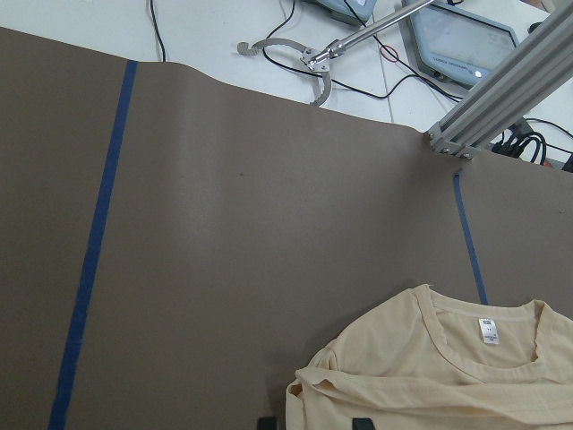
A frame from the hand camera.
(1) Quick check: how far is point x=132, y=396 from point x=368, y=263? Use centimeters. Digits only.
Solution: 24
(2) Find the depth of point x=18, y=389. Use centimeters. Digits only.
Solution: 27
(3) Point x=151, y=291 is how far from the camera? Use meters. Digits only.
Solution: 0.33
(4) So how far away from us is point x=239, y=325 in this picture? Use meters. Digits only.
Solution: 0.35
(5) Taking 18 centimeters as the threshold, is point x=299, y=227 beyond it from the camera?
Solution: Yes.
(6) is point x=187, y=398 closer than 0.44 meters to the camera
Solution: Yes.
